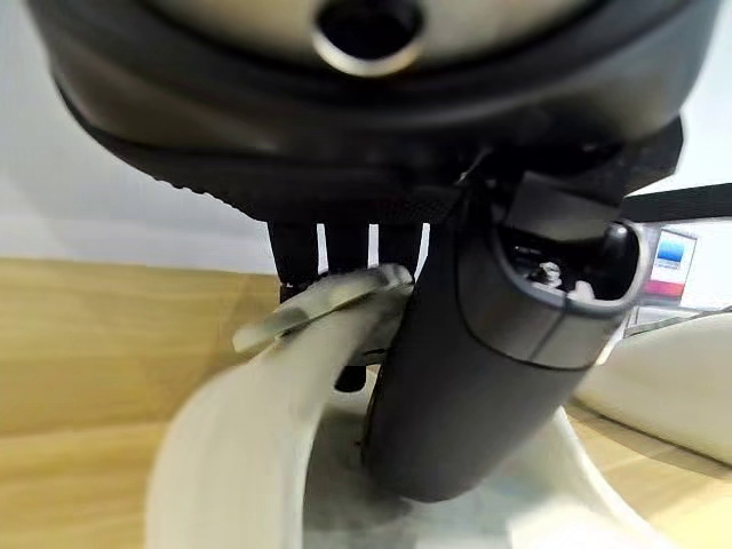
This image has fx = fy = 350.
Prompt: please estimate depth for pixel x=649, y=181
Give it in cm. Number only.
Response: 6.4

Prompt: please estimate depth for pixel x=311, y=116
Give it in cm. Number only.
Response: 5.0

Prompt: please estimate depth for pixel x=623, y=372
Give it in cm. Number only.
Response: 21.1

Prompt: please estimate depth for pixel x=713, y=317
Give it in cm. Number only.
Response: 19.9

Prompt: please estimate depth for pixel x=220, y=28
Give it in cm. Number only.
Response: 4.2

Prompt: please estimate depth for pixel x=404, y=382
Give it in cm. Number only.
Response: 7.8

